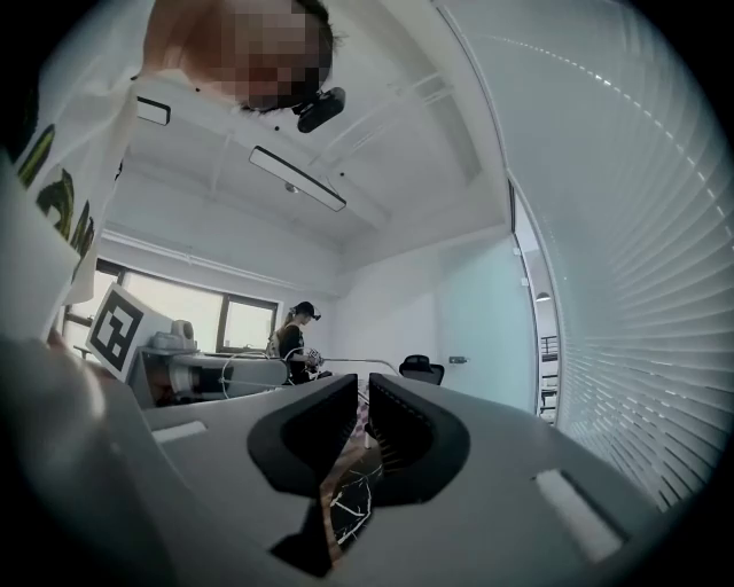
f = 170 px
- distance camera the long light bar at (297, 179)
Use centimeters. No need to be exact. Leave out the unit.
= 147
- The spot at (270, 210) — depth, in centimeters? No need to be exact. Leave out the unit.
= 236
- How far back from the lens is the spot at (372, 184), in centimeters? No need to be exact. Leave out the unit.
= 212
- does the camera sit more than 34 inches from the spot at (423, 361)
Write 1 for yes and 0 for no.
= 1
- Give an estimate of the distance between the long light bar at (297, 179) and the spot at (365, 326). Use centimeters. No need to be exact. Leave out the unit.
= 204
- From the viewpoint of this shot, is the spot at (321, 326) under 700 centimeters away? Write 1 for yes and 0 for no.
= 1
